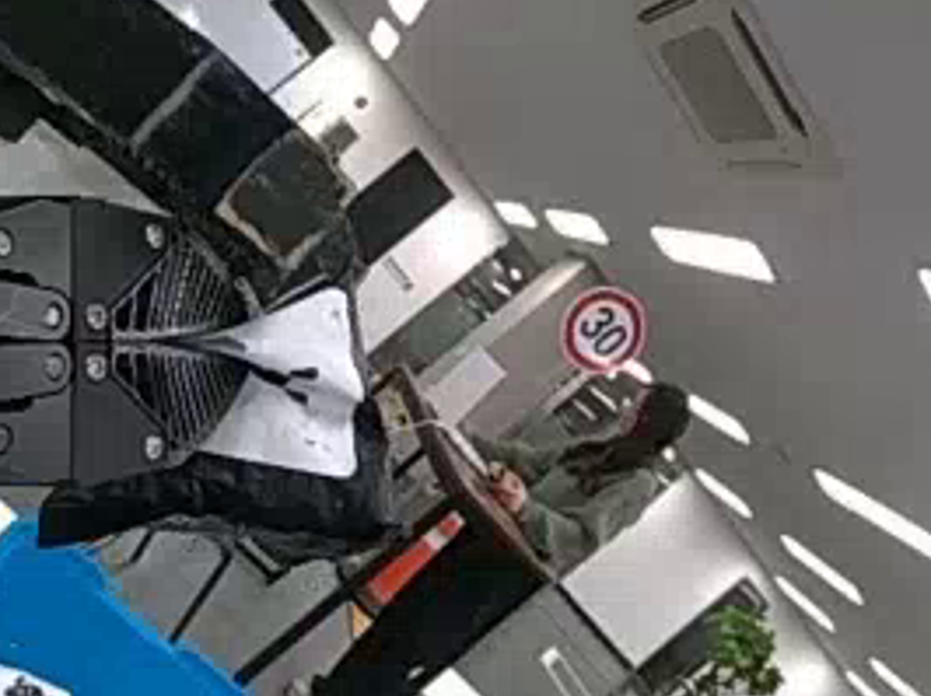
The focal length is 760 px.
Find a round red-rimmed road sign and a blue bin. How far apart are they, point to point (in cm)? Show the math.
Round red-rimmed road sign: pixel (603, 327), depth ≈ 407.3 cm
Blue bin: pixel (33, 613), depth ≈ 51.2 cm
Offset across the image ≈ 98.1 cm
Depth offset = 407.3 - 51.2 = 356.1 cm
Straight-line distance = √(offset across the image² + depth offset²) = √(98.1² + 356.1²) = 369.4 cm
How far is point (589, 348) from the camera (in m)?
4.102
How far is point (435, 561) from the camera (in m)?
2.274
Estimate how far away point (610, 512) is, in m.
2.318
